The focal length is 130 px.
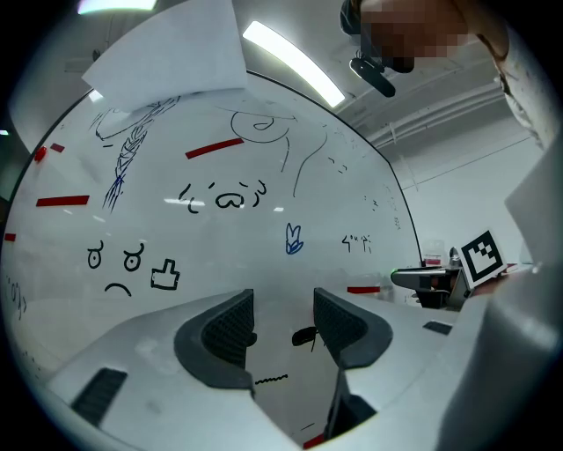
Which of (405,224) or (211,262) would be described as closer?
(211,262)

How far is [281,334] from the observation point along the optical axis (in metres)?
0.113

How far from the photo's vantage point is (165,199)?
10.3 cm

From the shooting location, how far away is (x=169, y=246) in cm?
9.5

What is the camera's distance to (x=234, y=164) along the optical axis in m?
0.151

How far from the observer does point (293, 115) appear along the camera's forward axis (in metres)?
0.262

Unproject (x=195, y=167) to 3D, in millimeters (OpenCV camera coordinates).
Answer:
(-98, -64, 126)

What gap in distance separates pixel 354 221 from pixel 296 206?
12.4 centimetres

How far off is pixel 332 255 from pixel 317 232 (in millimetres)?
39

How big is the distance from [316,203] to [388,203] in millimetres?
339

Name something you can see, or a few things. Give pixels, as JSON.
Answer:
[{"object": "paper sheet", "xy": [167, 62]}]

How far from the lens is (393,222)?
0.337 metres

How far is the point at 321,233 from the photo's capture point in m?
0.178

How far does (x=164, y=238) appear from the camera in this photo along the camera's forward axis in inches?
3.71

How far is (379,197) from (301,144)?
10.85 inches

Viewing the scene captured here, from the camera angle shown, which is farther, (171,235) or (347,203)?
(347,203)

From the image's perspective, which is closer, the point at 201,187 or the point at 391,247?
the point at 201,187

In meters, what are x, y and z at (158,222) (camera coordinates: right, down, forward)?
(-0.113, -0.002, 0.095)
